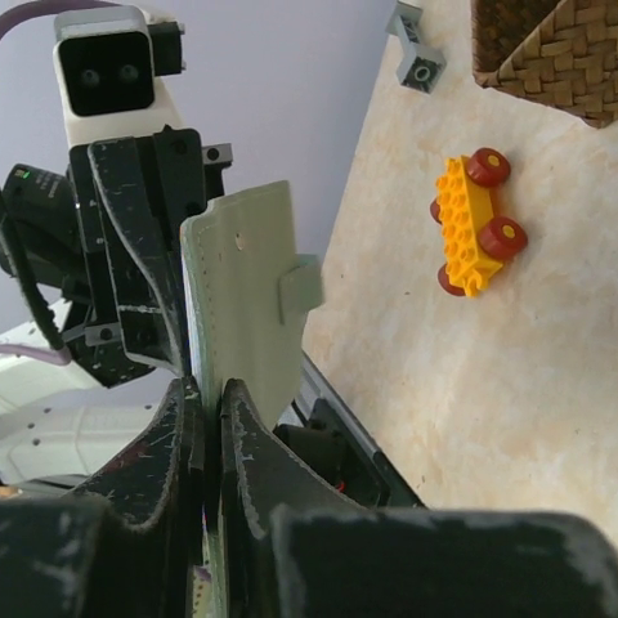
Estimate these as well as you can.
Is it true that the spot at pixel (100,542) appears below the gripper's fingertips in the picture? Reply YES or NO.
YES
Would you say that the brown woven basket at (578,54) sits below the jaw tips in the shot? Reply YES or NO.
NO
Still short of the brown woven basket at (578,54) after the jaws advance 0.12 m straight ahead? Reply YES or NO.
YES
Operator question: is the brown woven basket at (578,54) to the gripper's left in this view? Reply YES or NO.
NO
